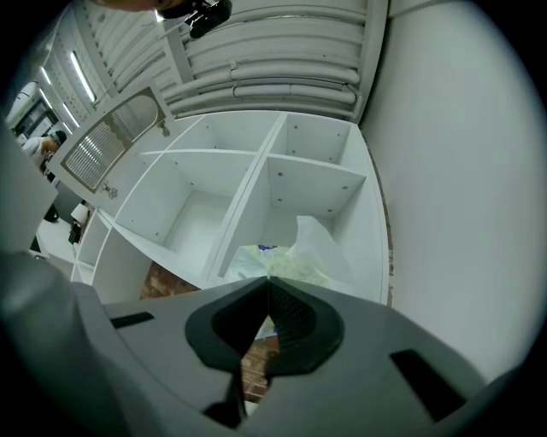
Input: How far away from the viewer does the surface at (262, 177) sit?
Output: The distance from the camera to the surface at (262, 177) is 0.322m.
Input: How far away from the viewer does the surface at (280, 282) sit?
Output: The distance from the camera to the surface at (280, 282) is 0.097m.
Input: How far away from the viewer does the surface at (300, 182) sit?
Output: The distance from the camera to the surface at (300, 182) is 0.363m.
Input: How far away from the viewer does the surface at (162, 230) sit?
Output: The distance from the camera to the surface at (162, 230) is 0.463m.
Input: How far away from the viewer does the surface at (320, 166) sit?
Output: The distance from the camera to the surface at (320, 166) is 0.296m.
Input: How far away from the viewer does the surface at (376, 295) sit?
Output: The distance from the camera to the surface at (376, 295) is 0.156m.
